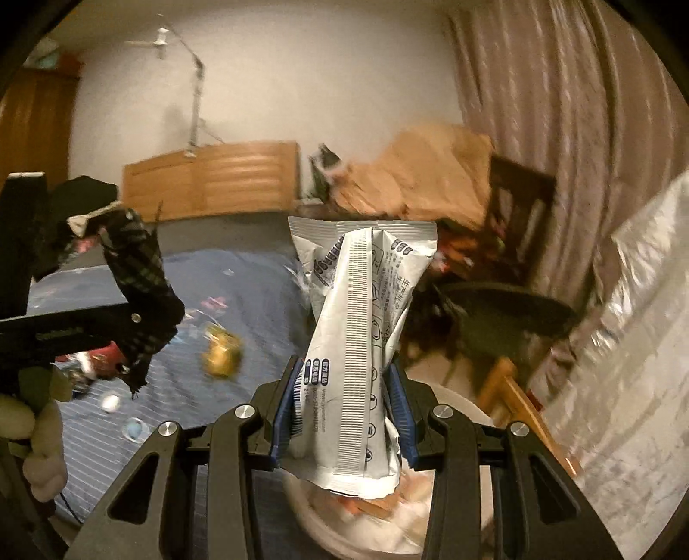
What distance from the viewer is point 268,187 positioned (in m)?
1.71

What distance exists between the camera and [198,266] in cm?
79.5

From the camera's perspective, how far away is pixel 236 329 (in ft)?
1.57

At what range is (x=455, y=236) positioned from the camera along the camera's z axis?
4.035 ft

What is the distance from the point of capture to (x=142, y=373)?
5.94 inches

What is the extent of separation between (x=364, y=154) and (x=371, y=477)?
202.6cm

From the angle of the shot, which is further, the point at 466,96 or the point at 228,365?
the point at 466,96

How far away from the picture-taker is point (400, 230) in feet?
0.44

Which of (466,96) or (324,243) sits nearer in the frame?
(324,243)

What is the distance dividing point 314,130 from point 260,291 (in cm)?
154.3

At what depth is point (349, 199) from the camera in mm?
1488

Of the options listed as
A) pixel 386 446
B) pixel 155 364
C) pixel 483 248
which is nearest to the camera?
pixel 386 446

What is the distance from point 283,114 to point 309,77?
36.0 cm

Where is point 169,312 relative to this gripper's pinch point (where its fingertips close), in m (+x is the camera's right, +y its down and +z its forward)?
(-0.118, -0.024, 0.020)

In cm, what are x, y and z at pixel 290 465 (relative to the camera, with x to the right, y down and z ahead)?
(-2.2, 7.0, 9.0)

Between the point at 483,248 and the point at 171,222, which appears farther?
the point at 171,222

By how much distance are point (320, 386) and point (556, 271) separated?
1.10 m

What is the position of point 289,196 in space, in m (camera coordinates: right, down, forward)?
(-0.387, -0.690, 1.764)

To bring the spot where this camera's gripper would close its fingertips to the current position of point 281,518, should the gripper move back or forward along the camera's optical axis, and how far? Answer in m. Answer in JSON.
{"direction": "forward", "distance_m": 0.070}

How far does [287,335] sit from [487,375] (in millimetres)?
1030

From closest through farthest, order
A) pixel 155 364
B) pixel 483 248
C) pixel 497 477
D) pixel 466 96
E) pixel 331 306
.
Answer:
pixel 497 477, pixel 331 306, pixel 155 364, pixel 483 248, pixel 466 96

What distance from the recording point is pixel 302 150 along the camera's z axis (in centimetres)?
170.4

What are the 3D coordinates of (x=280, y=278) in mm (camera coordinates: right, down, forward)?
(-183, -44, 742)

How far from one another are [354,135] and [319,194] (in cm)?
52.8

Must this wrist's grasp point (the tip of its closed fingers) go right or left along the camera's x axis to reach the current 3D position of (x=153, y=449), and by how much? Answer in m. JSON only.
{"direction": "left", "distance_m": 0.057}

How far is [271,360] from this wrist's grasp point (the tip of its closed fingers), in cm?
32.7

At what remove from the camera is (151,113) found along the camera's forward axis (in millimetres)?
1297
